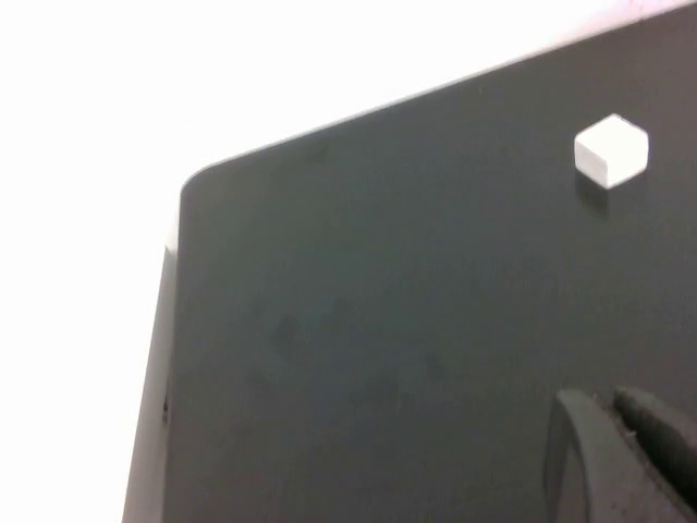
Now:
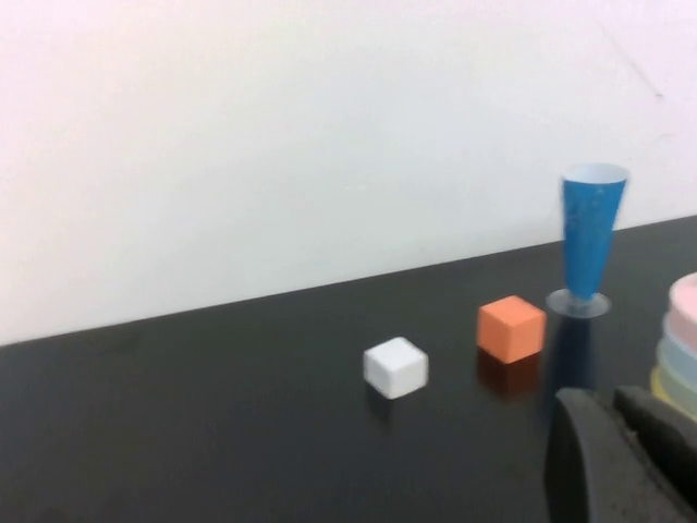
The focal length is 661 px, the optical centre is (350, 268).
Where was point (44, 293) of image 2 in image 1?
[233, 113]
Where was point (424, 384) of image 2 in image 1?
[645, 167]
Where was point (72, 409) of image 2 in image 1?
[281, 224]
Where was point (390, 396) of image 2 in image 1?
[605, 185]
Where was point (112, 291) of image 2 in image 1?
[295, 102]
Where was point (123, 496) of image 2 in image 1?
[342, 304]
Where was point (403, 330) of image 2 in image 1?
[614, 106]
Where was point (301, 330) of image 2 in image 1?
[494, 121]
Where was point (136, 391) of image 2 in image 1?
[336, 203]
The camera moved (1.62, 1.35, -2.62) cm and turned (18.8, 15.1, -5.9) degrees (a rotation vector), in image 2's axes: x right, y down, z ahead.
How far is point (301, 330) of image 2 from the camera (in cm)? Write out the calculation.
Same point in image 1: (494, 121)
Lens distortion: small
With the camera's turn undone = (494, 121) rotated by (-18.8, -15.1, 5.9) degrees = (318, 348)
Shift in y = 348 − 330 = 18 px
Pixels from centre = 348 − 268 = 80 px
Depth = (focal length × move down − pixels from centre × move ahead) / shift = (661 × 1.35 − 80 × (-2.62)) / 18 = (892.35 − (-209.6)) / 18 = 1101.95 / 18 = 61.2 cm
